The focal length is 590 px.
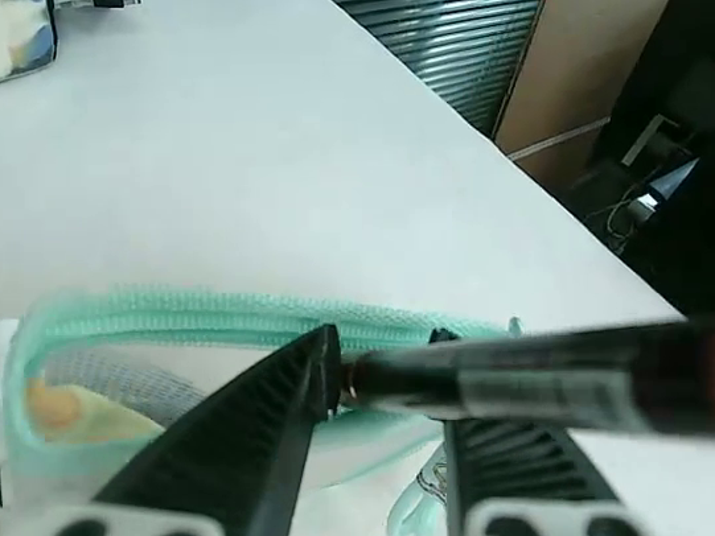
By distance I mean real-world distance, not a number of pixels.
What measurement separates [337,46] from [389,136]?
11.7cm

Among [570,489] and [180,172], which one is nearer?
[570,489]

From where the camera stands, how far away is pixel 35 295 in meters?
0.333

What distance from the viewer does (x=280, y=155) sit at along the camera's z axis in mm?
441

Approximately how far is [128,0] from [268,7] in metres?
0.120

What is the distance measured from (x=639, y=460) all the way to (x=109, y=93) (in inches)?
17.08

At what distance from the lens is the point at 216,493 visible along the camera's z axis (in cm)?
8.6

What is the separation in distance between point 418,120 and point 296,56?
12.0 cm

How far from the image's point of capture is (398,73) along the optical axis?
0.537 metres

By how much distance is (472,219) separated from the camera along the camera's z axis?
0.451 m

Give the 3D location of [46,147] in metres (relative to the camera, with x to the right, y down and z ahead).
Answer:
(-0.202, -0.079, 0.392)

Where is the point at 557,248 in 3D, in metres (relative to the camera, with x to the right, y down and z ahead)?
(0.154, -0.015, 0.455)

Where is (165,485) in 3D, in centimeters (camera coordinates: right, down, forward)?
(-2.7, 3.1, 8.6)

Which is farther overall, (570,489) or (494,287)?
(494,287)

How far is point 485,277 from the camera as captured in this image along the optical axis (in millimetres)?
420

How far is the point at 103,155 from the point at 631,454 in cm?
38.8

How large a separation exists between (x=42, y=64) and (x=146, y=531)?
44.8cm

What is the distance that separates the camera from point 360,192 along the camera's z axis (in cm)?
43.9

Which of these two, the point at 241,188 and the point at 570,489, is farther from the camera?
the point at 241,188

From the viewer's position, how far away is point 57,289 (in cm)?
33.8

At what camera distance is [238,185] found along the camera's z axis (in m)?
0.414
